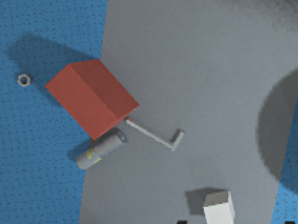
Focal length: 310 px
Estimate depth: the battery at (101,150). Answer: 46.1 centimeters.
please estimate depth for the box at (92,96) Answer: 38.6 centimeters.
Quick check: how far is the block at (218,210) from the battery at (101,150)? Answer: 17.4 centimeters.
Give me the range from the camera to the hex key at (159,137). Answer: 44.8 centimeters.
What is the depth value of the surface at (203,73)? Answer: 41.5 centimeters.
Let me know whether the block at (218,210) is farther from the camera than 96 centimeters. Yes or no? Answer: No.
